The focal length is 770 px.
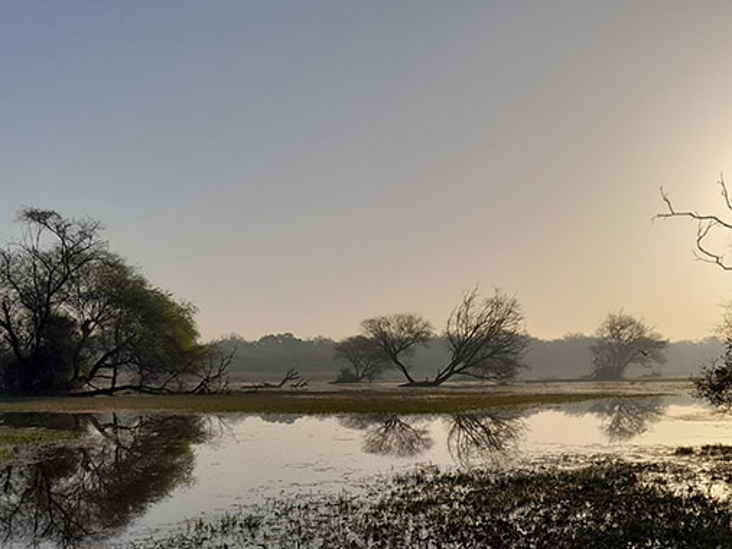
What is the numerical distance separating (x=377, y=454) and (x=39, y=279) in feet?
194

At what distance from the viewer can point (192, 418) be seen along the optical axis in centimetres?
4595

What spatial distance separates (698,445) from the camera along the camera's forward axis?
28.5m

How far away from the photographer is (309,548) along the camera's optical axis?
12705mm

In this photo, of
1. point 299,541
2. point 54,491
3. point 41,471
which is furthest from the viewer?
point 41,471

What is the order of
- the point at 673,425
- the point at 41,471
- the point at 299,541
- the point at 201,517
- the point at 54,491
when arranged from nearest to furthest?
the point at 299,541 → the point at 201,517 → the point at 54,491 → the point at 41,471 → the point at 673,425

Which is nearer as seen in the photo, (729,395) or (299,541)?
(299,541)

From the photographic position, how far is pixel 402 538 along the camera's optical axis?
1322 cm

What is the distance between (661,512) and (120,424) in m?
31.9

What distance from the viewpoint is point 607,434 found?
34.4 m

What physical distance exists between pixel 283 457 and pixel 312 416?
64.8 feet

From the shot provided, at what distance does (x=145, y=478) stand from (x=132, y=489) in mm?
1711

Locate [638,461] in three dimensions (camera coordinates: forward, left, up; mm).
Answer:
(23744, -8409, -5758)

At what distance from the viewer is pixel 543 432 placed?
35194mm

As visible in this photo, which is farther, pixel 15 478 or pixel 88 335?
pixel 88 335

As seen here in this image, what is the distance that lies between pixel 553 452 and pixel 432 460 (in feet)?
15.2

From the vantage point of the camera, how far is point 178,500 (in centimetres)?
1785

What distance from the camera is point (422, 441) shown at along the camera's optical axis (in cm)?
3135

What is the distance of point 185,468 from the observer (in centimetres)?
2341

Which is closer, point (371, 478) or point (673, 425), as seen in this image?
point (371, 478)

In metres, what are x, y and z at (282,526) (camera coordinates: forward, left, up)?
(14.59, 1.56, -4.72)

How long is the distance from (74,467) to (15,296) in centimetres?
5852

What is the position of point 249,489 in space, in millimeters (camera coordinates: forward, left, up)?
(19572, 2932, -5385)
